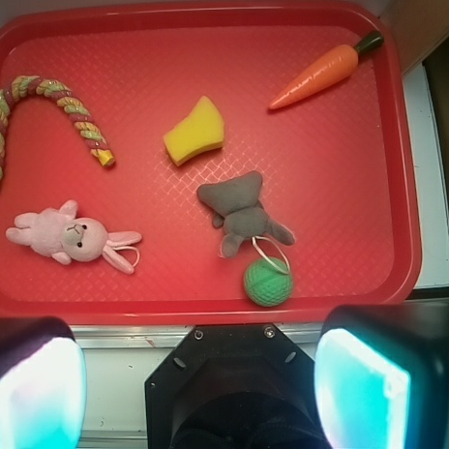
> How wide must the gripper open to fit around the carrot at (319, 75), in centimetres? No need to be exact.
3
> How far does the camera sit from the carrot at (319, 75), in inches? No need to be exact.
12
